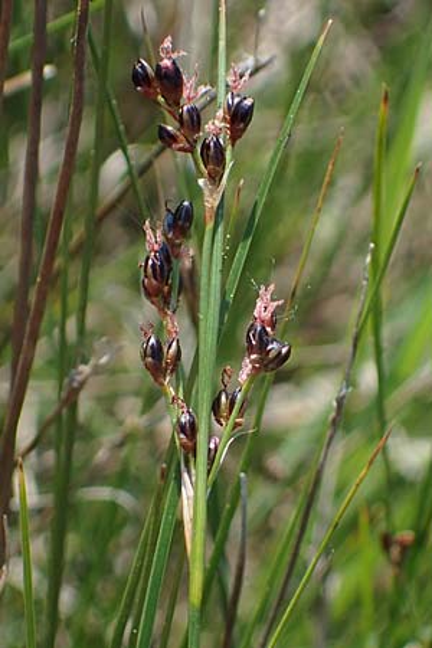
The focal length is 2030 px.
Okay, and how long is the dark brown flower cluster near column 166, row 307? 0.6 inches
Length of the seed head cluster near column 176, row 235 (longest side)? 1.1 inches
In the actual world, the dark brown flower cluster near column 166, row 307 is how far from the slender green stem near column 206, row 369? 0.2 inches
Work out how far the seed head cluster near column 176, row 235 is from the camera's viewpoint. 5.3 inches
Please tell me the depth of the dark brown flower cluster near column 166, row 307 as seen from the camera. 5.2 inches
